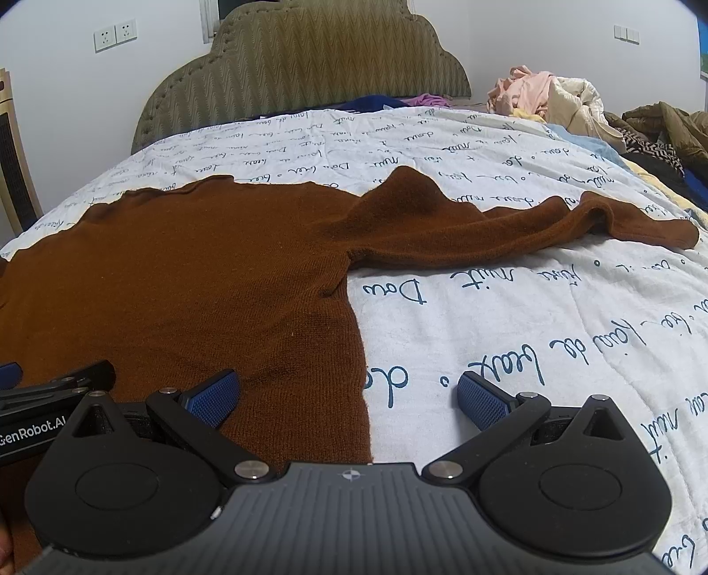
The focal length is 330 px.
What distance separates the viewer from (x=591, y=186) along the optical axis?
12.64 inches

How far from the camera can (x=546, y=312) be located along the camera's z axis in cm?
17.4

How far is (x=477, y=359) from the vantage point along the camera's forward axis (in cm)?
15.4

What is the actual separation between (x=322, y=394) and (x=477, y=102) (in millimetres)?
2642

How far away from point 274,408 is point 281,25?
1557mm

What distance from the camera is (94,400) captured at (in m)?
0.068

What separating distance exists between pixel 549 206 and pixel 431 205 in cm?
11.0

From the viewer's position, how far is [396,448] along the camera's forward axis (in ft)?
0.397

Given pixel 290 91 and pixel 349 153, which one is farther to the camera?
pixel 290 91

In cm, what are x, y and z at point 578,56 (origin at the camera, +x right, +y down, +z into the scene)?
(144.1, -152.5, 130.5)

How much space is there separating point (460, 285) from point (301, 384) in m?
0.115

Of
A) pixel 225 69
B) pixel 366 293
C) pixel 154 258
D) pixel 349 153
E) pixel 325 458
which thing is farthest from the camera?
pixel 225 69

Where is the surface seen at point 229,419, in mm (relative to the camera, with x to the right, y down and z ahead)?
(-52, 53, 127)

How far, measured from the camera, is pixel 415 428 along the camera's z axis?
0.417ft

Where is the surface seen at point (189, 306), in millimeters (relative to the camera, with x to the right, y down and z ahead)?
(-104, 7, 191)

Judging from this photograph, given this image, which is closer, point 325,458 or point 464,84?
point 325,458

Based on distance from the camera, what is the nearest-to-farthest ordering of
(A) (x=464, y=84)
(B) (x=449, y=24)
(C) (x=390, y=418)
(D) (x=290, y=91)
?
(C) (x=390, y=418) → (D) (x=290, y=91) → (B) (x=449, y=24) → (A) (x=464, y=84)

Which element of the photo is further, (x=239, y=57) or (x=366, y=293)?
(x=239, y=57)

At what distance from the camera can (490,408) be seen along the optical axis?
103 mm

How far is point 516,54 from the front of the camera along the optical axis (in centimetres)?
162.3

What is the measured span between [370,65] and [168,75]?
1024 mm

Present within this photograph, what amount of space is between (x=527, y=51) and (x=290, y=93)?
66.28 inches

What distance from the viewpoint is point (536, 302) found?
0.596 ft
